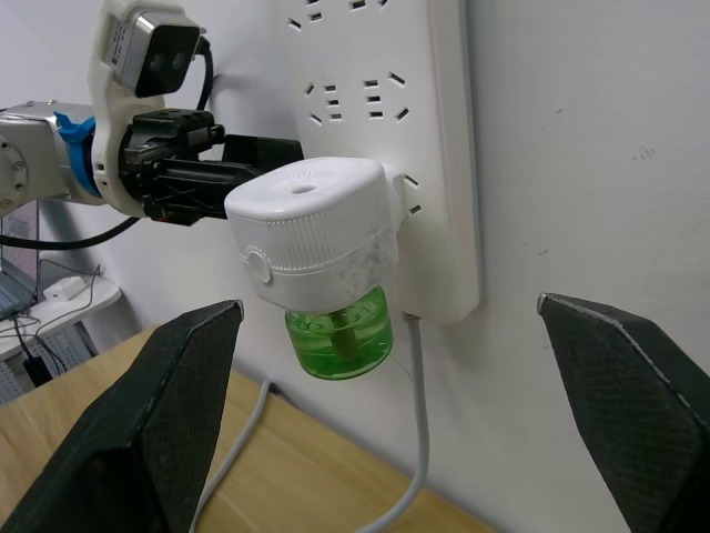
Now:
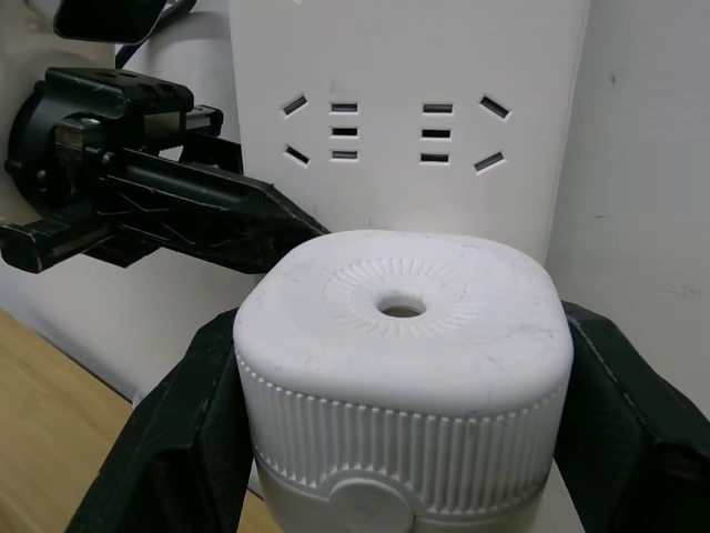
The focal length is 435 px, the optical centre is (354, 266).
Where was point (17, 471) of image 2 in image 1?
hidden
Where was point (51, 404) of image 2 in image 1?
hidden
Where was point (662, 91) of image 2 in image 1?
out of view
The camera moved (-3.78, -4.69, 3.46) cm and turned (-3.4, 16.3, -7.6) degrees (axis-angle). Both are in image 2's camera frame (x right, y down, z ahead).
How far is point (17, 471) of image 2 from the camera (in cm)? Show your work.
Match in image 1: hidden, so can't triangulate
Estimated depth: about 33.4 cm
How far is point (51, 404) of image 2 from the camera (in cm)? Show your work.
Match in image 1: hidden, so can't triangulate
Estimated depth: about 38.9 cm
